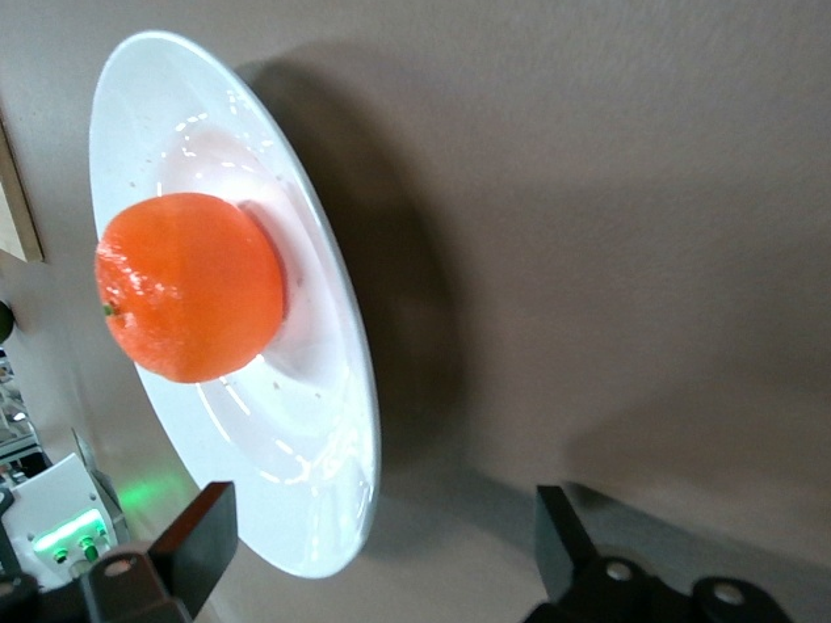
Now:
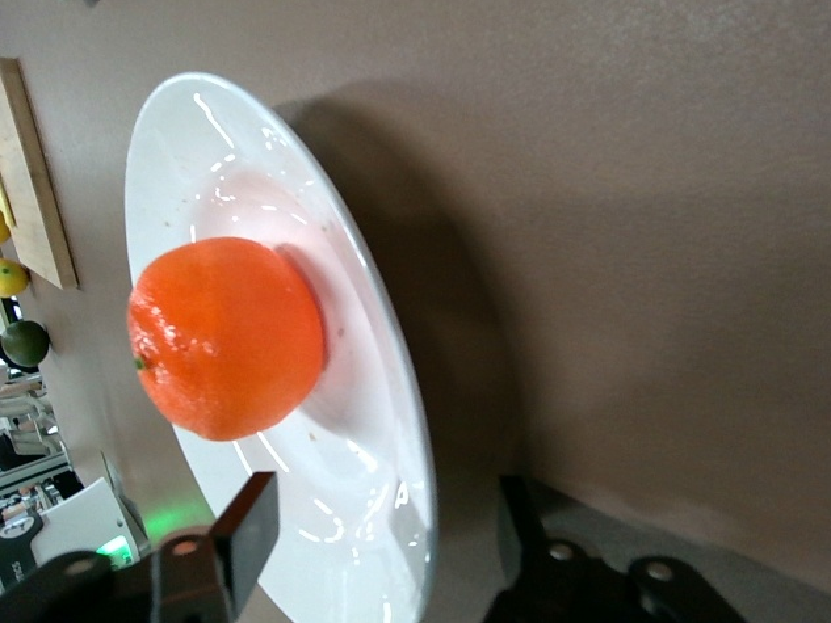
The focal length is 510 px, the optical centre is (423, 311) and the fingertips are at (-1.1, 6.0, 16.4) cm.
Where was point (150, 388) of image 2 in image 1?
[118, 334]
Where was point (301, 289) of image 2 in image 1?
[261, 241]
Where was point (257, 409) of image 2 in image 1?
[221, 351]
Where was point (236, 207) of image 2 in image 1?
[201, 166]
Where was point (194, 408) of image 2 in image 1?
[161, 348]
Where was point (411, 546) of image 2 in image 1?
[360, 485]
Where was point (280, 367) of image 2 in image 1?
[242, 312]
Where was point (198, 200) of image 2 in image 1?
[163, 159]
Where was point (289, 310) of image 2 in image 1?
[249, 259]
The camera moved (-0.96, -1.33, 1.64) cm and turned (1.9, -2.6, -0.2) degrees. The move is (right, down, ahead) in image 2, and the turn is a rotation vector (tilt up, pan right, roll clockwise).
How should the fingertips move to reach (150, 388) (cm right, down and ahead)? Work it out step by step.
Match in image 1: (118, 334)
Lens distortion: small
Without the rotation = (118, 334) rotated by (-1.9, 2.6, 0.2) degrees = (148, 349)
Parallax in y = 349 − 388 = -39 px
Pixels from centre = 349 − 311 = 38 px
Depth = (focal length × move down − pixels from centre × move ahead) ÷ parallax = (510 × (-1.33) − 38 × 1.64) ÷ (-39) = (-678.3 − 62.32) ÷ (-39) = -740.62 ÷ (-39) = 19.0 cm
Right of the camera = (x − centre x) × depth ÷ focal length = (150 − 423) × 19.0 ÷ 510 = -10.2 cm
Down from the camera = (y − centre y) × depth ÷ focal length = (388 − 311) × 19.0 ÷ 510 = 2.9 cm
Offset = (right, down, depth) − fingertips = (-10.2, 2.9, 19.0) − (-1.1, 6.0, 16.4) = (-9.1, -3.1, 2.6) cm
Is that point where the fingertips would close? no
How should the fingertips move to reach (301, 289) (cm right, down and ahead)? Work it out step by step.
Match in image 1: (261, 241)
Lens distortion: small
Without the rotation = (261, 241) rotated by (-1.9, 2.6, 0.2) degrees = (287, 258)
Parallax in y = 258 − 289 = -31 px
Pixels from centre = 258 − 311 = -53 px
Depth = (focal length × move down − pixels from centre × move ahead) ÷ parallax = (510 × (-1.33) − (-53) × 1.64) ÷ (-31) = (-678.3 − (-86.92)) ÷ (-31) = -591.38 ÷ (-31) = 19.1 cm
Right of the camera = (x − centre x) × depth ÷ focal length = (301 − 423) × 19.1 ÷ 510 = -4.6 cm
Down from the camera = (y − centre y) × depth ÷ focal length = (289 − 311) × 19.1 ÷ 510 = -0.8 cm
Offset = (right, down, depth) − fingertips = (-4.6, -0.8, 19.1) − (-1.1, 6.0, 16.4) = (-3.5, -6.8, 2.7) cm
Is that point where the fingertips would close? no
